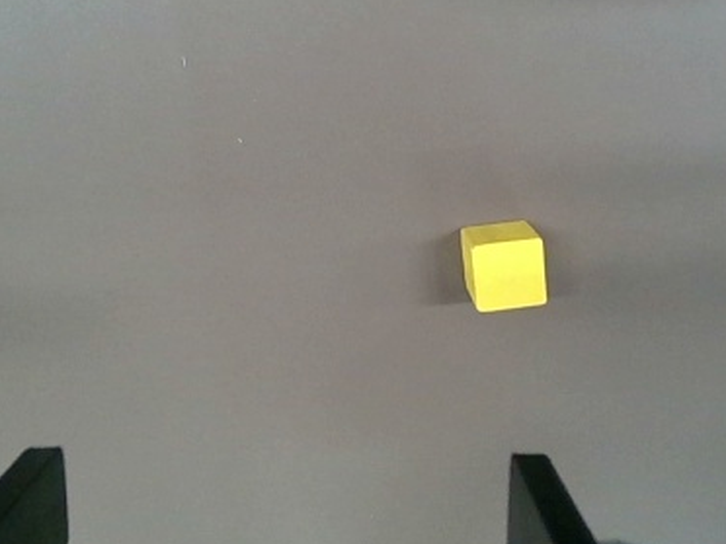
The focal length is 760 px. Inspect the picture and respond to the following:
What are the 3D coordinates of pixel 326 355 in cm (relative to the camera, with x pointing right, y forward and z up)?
(-2.8, 59.4, -6.4)

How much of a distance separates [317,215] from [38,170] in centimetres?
20.6

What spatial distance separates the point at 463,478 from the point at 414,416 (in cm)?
7.0

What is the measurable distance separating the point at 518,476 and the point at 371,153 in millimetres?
411

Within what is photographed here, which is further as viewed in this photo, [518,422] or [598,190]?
[518,422]

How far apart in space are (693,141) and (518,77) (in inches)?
5.42

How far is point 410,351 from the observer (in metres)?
0.59

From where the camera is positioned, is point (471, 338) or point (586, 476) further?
point (586, 476)

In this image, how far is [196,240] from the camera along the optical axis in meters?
0.56

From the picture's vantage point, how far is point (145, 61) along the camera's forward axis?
51.4 centimetres

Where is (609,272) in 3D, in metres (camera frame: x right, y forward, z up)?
(0.186, 0.576, 0.001)

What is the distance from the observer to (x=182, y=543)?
2.130 feet

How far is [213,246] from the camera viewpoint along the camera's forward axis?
0.56 m

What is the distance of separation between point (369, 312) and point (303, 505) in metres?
0.18

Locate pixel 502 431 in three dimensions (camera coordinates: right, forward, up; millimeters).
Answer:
(111, 620, -126)

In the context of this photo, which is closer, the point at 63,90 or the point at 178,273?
the point at 63,90

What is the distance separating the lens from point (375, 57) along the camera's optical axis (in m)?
0.52

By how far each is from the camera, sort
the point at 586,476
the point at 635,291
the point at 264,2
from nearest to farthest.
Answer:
the point at 264,2 < the point at 635,291 < the point at 586,476

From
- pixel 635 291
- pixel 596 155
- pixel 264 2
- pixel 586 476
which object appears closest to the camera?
pixel 264 2

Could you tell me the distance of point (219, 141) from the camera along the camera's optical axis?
21.05 inches

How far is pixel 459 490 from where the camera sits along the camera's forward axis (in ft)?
2.09

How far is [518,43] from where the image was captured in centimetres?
51.6

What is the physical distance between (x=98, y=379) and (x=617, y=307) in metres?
0.41
